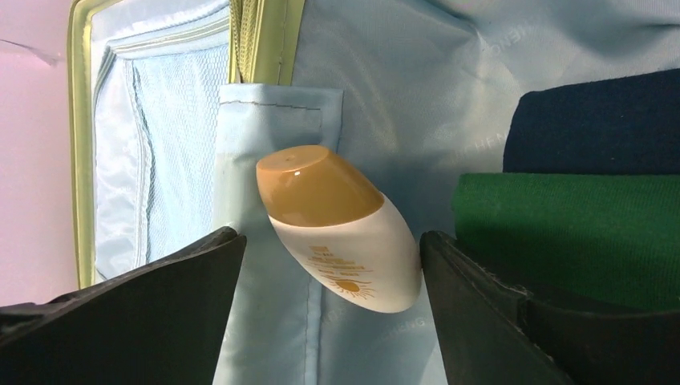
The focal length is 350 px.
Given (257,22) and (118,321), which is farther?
(257,22)

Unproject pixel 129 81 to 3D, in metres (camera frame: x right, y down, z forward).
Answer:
(-0.209, -0.112, 0.347)

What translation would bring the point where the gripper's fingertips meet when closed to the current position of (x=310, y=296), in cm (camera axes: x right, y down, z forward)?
(-1.0, 3.4, 2.4)

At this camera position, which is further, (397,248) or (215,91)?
(215,91)

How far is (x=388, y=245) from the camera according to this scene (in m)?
0.125

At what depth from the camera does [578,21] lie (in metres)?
0.140

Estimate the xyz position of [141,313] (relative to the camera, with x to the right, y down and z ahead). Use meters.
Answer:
(-0.042, 0.026, 0.074)

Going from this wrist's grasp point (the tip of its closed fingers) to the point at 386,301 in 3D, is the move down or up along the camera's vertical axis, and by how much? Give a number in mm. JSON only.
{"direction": "down", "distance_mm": 25}

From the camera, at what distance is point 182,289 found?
0.305ft

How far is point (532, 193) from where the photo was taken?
0.110 metres

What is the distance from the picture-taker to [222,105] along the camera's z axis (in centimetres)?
14.1

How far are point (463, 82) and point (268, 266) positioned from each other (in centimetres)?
13.6

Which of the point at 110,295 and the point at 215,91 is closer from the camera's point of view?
the point at 110,295

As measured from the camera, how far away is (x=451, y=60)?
0.581 feet

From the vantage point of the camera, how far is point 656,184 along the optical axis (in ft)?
0.292

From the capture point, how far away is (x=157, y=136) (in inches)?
12.32

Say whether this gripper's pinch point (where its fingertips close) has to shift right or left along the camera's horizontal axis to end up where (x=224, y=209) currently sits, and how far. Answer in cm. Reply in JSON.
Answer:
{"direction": "left", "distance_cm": 4.6}

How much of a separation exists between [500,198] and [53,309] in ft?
0.400

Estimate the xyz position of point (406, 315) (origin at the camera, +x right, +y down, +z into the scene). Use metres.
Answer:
(0.040, 0.073, 0.204)

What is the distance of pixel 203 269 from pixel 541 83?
0.525 feet

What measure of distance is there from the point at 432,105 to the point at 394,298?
0.100 meters

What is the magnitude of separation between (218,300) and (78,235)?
1.560ft

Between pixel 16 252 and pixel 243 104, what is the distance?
1.823ft

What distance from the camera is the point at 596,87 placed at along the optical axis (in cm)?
12.7

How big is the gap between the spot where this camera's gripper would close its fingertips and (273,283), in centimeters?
3.8

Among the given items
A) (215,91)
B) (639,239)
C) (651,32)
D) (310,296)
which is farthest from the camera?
(215,91)

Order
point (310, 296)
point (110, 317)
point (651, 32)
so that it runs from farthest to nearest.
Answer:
point (310, 296) > point (651, 32) > point (110, 317)
